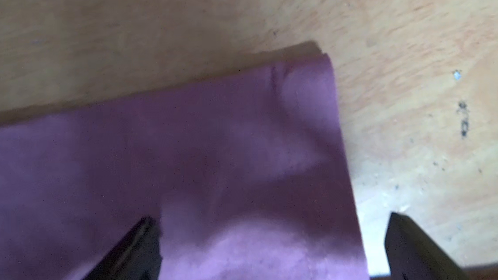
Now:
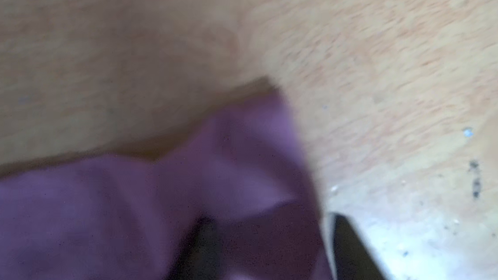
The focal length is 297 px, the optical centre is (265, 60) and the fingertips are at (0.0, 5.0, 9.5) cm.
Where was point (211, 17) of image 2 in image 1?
out of view
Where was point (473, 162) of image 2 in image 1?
[462, 103]
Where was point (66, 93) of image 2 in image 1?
[75, 36]
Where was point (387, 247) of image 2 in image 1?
[379, 181]
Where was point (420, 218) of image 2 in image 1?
[411, 155]
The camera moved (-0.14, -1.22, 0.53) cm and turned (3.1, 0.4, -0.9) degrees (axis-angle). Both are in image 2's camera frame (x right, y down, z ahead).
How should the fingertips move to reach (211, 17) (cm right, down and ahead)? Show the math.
In image 1: out of view, so can't triangulate
Depth ≈ 9.6 cm
Right of the camera = (x - centre x) × depth / focal length = (211 - 265) × 9.6 / 297 = -1.7 cm
Down from the camera = (y - centre y) × depth / focal length = (17 - 60) × 9.6 / 297 = -1.4 cm
From the fingertips = (right, down, depth) - fingertips = (-1.7, -1.4, 9.6) - (0.0, 5.0, 9.5) = (-1.7, -6.4, 0.1) cm
Would the fingertips close on that exact spot? no
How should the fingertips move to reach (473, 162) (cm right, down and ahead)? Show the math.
In image 1: (462, 103)
Lens distortion: small, but non-square pixels can throw off triangulation
Depth ≈ 10.9 cm
Right of the camera ≈ 7.6 cm
Down from the camera ≈ 3.5 cm
From the fingertips = (right, down, depth) - fingertips = (7.6, 3.5, 10.9) - (0.0, 5.0, 9.5) = (7.6, -1.5, 1.4) cm
Would the fingertips close on that exact spot? no
